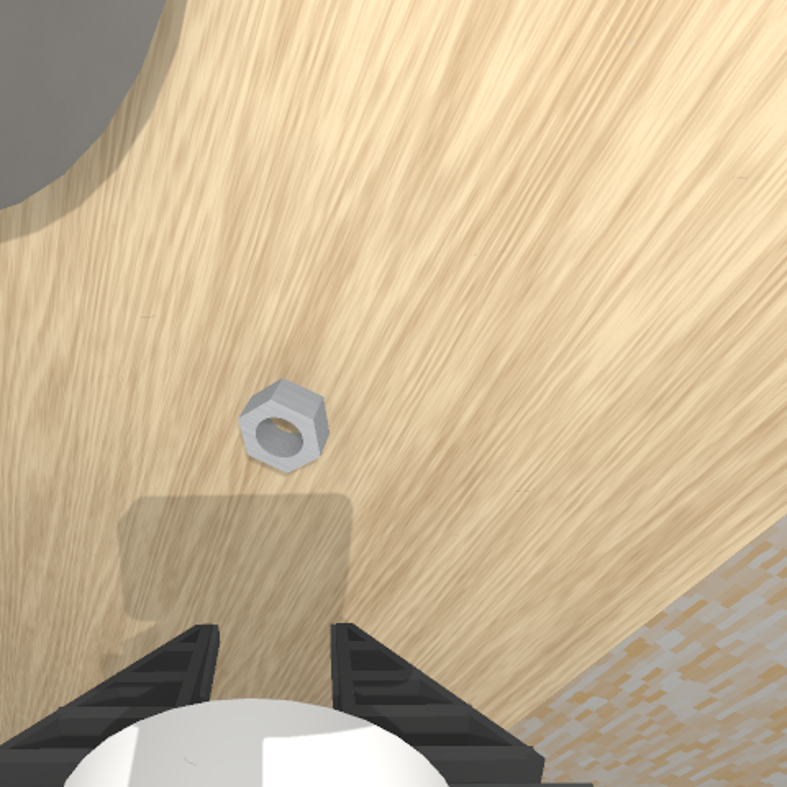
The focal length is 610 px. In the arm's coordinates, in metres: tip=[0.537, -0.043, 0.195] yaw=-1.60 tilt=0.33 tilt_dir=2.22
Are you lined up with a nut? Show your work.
Nut: pixel (279, 440)
Spot straight below the gripper: (357, 396)
Gap right in the image: about -0.031 m
Gap up in the image: about -0.023 m
Image right, in the arm's axes = (cos(yaw), sin(yaw)) = (cos(-1.60), sin(-1.60)) = (-0.029, -1.000)
Image up, in the arm's axes = (-sin(yaw), cos(yaw)) = (1.000, -0.029)
Move = gap right * image right + gap up * image up = -0.031 * (-0.029, -1.000) + (-0.023) * (1.000, -0.029) = (-0.022, 0.032) m
New position = tip + move = (0.537, -0.043) + (-0.022, 0.032) = (0.515, -0.011) m
Distance to move = sqrt((-0.022)^2 + 0.032^2) = 0.039 m
Lined up (within 0.02 m)? 0.039 >= 0.02, so no
